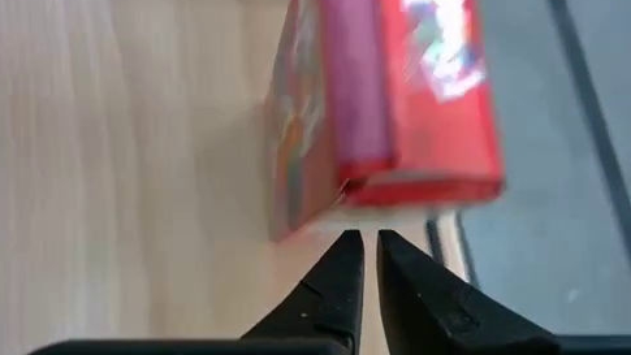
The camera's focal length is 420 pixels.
Determine the distance from the point at 56,83 to the point at 536,233. Use inches.

49.0 inches.

Determine the distance from the point at 508,85 to the point at 531,168. Use inches.

10.3 inches.

Determine the distance from the point at 540,167 to the point at 440,121. Use inches.

51.7 inches.

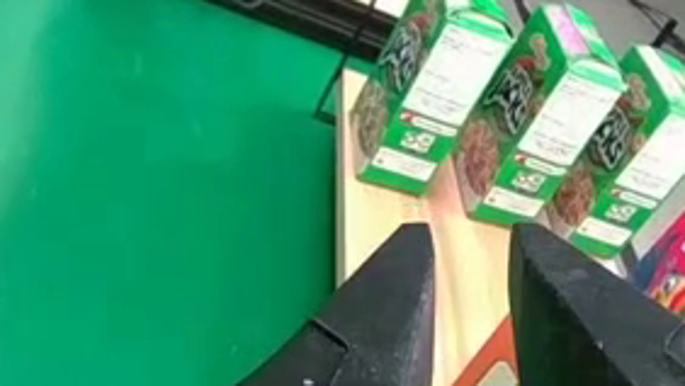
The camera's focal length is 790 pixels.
Determine the distance from the point at 618,120 to the point at 467,256. Use inches.

5.0 inches.

Determine the distance from the point at 61,13 to the point at 193,209. Use inches.

7.4 inches.

Determine the distance from the point at 559,110 to the point at 3,142. Use inches.

11.9 inches.

